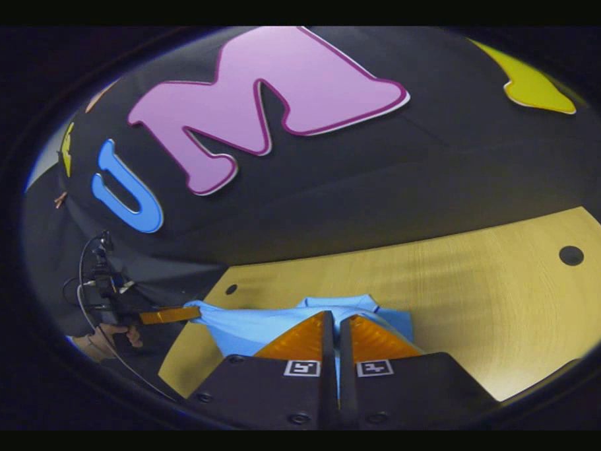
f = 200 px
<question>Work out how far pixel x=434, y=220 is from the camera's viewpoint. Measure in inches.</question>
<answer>12.2 inches.</answer>
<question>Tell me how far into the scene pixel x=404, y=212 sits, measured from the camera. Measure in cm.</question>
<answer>31.1 centimetres.</answer>
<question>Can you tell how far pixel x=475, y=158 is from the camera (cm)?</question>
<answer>18.1 centimetres.</answer>
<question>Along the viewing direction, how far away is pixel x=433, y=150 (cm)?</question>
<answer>20.1 centimetres.</answer>
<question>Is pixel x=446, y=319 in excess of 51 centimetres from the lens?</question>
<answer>No.</answer>
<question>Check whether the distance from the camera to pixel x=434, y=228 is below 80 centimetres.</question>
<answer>Yes.</answer>
